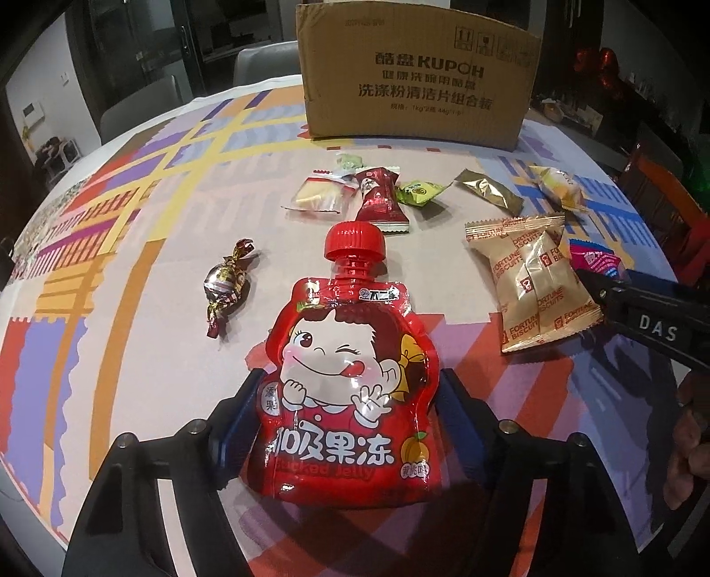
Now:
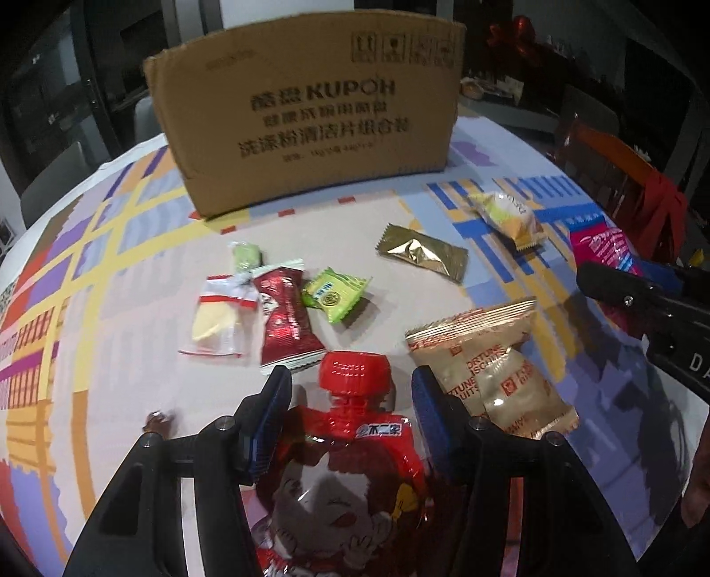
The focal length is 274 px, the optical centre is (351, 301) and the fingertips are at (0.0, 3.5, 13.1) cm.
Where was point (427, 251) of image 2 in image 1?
[493, 188]
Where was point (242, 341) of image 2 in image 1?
[341, 208]
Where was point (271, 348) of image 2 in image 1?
[367, 211]
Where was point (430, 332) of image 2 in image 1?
[483, 228]
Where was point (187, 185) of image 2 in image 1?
[308, 105]
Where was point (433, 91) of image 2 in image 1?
[512, 83]
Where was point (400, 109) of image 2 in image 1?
[485, 91]
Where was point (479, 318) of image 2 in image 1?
[522, 223]
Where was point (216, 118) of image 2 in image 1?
[347, 61]
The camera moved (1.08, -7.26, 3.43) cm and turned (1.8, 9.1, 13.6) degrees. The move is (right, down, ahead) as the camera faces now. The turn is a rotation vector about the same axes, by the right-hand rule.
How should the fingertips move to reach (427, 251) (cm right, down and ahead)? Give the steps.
In image 1: (493, 188)
Lens distortion: too large to triangulate
Estimated depth: about 16.7 cm
Right of the camera: about 4.8 cm
Down from the camera: about -3.2 cm
Offset = (right, down, depth) - fingertips = (4.8, -3.2, 16.7) - (0.0, 3.5, 13.1) = (4.8, -6.7, 3.6) cm
Would closing now pinch that exact spot? no
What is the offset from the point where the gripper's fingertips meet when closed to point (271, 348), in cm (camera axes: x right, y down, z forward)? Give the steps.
In image 1: (367, 211)
Lens distortion: small
Corrected for the turn = (367, 211) rotated by (-1.8, -9.1, -13.6) degrees = (303, 224)
Parallax in y = 224 - 348 = -124 px
Pixels from centre = 224 - 301 = -77 px
Depth = (focal length * move down - pixels from centre * move ahead) / parallax = (274 * (-7.26) - (-77) * 3.43) / (-124) = (-1989.24 - (-264.11)) / (-124) = -1725.13 / (-124) = 13.9 cm
Right of the camera: about -4.3 cm
Down from the camera: about 2.5 cm
Offset = (right, down, depth) - fingertips = (-4.3, 2.5, 13.9) - (0.0, 3.5, 13.1) = (-4.3, -1.0, 0.8) cm
Would closing now pinch that exact spot? maybe
